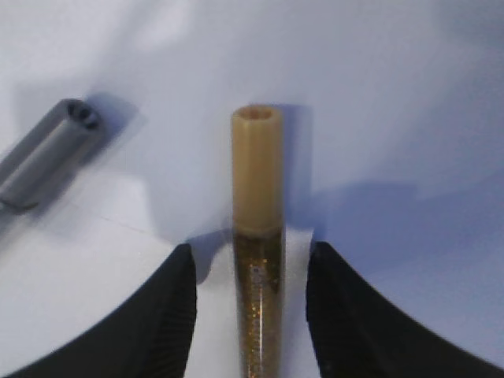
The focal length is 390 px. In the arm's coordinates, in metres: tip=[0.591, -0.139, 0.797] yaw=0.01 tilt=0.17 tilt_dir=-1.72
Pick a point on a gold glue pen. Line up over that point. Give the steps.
Gold glue pen: at (257, 135)
Where the gripper would land: (249, 255)
Gap right in the picture ~ 0.001 m
Gap up in the picture ~ 0.046 m
Picture right, in the arm's axes = (cos(yaw), sin(yaw)) = (cos(0.01), sin(0.01)) = (1.000, 0.010)
Picture up, in the arm's axes = (-sin(yaw), cos(yaw)) = (-0.010, 1.000)
Move = gap right * picture right + gap up * picture up = 0.001 * (1.000, 0.010) + 0.046 * (-0.010, 1.000) = (0.001, 0.046) m
New position = tip + move = (0.591, -0.139) + (0.001, 0.046) = (0.592, -0.093) m
Length of the move = sqrt(0.001**2 + 0.046**2) = 0.046 m
Already lined up (within 0.02 m)? 0.046 >= 0.02, so no
